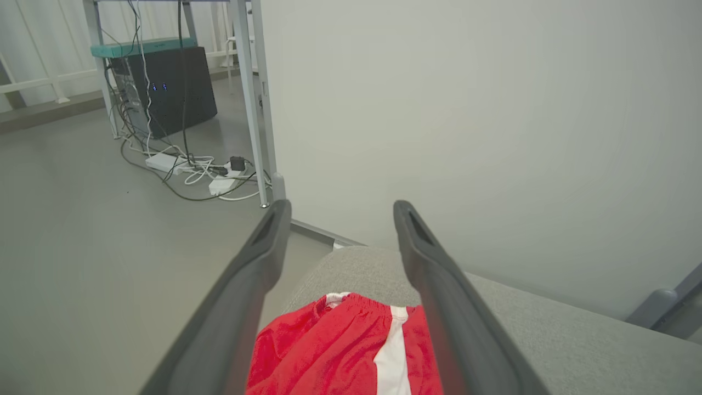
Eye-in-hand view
At which pixel can you see the garment, and how far away, in millimeters? It may not be in the frame, in which case answer "unknown".
=> <340, 351>, 238 mm
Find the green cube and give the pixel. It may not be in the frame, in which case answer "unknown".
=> unknown
